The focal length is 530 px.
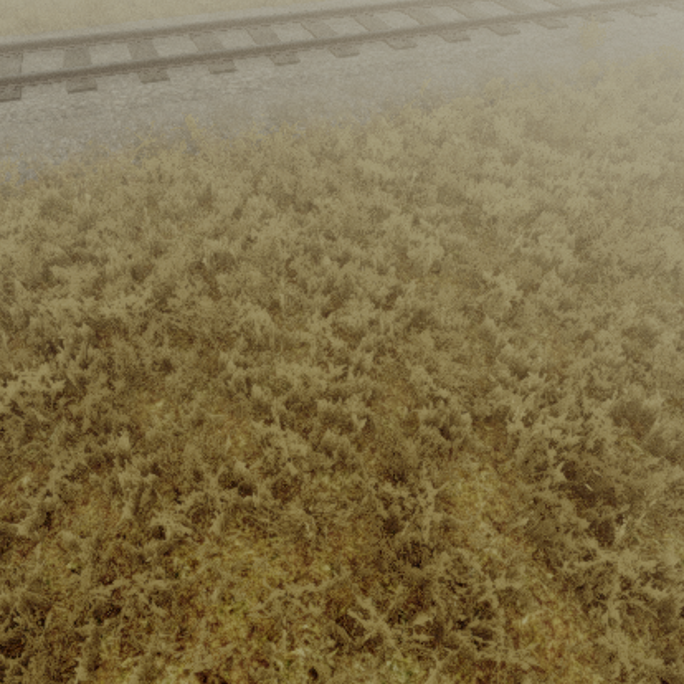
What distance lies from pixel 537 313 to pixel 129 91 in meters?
7.22

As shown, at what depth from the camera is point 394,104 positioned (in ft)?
29.7

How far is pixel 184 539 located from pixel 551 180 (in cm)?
666

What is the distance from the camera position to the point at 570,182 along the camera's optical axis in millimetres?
7542

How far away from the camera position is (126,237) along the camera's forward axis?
21.5ft

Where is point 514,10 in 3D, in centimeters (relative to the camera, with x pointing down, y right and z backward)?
(-756, 389, -1169)

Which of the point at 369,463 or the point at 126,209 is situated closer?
the point at 369,463

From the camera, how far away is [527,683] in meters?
4.05

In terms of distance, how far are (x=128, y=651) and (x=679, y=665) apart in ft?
12.8

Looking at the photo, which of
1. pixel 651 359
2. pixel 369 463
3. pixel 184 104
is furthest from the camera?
pixel 184 104

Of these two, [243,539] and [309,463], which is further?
[309,463]

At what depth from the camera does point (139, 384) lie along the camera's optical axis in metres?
5.34

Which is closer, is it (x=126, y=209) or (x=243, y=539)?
(x=243, y=539)

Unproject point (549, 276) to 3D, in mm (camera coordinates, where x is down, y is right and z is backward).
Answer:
(-840, 2484, -6703)

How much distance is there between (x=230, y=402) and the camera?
540 centimetres

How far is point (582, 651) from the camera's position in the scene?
14.4 feet

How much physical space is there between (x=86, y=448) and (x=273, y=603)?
2236 millimetres

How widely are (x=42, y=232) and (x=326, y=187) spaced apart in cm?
392

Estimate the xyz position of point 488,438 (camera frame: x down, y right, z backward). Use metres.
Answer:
(0.89, 1.37, -5.44)

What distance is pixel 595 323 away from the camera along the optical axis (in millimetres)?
6372

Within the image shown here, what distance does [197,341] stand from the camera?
17.5ft

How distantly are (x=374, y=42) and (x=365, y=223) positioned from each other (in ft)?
17.0

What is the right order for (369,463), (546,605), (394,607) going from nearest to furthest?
(394,607) < (546,605) < (369,463)
